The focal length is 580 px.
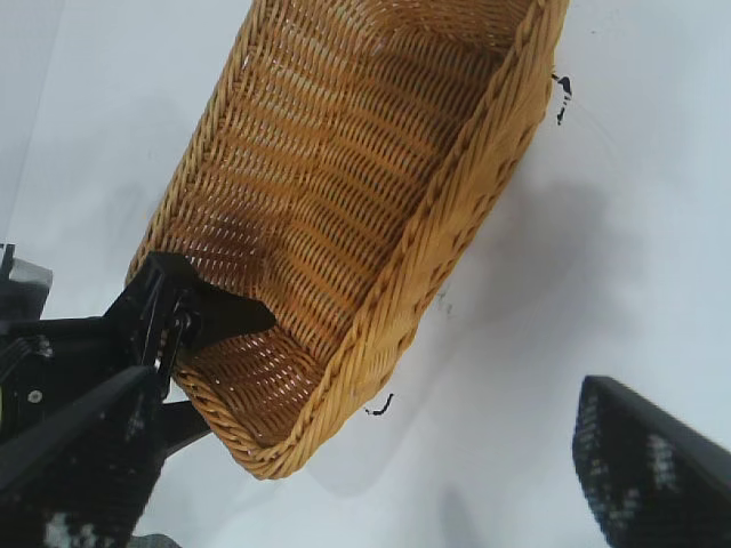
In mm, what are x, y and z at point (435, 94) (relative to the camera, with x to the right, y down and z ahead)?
(42, -98, 364)

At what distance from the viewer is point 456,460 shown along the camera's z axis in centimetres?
33.4

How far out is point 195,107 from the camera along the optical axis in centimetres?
49.9

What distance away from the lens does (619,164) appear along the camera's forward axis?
0.997ft

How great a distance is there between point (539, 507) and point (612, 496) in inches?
8.59

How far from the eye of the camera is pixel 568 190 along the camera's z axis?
1.039 ft

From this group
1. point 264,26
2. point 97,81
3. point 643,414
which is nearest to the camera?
point 643,414

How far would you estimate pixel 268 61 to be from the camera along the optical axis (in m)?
0.361

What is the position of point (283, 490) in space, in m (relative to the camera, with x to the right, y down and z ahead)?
(-0.056, 0.160, 0.404)

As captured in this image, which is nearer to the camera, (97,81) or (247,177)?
(247,177)

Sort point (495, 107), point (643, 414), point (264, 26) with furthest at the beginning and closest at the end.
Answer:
point (264, 26) > point (495, 107) > point (643, 414)

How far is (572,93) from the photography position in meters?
0.323

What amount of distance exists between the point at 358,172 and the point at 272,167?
0.056 m

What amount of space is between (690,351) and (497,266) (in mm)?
102

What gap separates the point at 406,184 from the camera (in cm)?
36.9

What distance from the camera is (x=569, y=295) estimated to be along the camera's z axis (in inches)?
12.17

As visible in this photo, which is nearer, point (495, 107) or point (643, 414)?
point (643, 414)

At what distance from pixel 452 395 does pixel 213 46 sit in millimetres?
343

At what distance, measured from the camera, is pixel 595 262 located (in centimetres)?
30.4

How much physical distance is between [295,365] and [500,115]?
0.210m

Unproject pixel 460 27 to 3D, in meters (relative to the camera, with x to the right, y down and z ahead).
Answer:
(0.055, -0.133, 0.352)

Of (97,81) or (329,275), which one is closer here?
(329,275)

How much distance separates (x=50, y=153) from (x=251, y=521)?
0.428m
